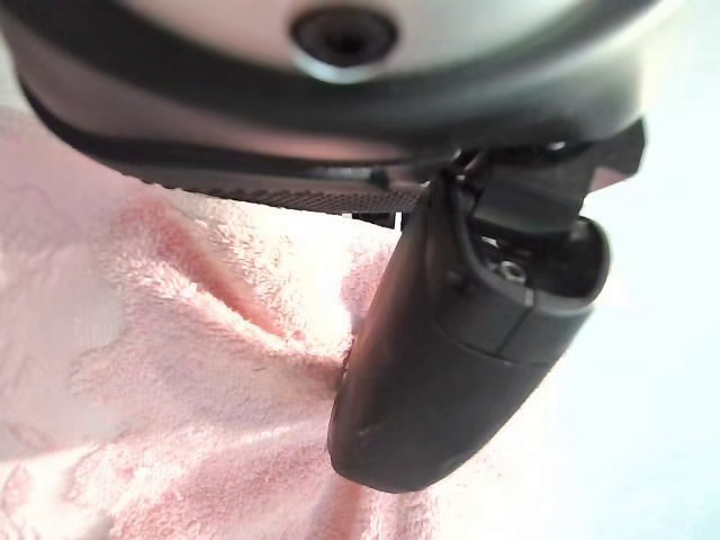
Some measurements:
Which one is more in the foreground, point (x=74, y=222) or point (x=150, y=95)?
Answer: Point (x=150, y=95)
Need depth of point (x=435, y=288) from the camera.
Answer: 58 mm
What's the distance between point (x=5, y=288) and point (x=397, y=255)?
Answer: 149 mm
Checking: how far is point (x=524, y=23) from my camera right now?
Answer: 36 mm
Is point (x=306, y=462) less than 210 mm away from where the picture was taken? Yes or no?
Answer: Yes
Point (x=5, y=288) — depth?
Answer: 123 mm
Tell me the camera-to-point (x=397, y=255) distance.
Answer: 69 mm
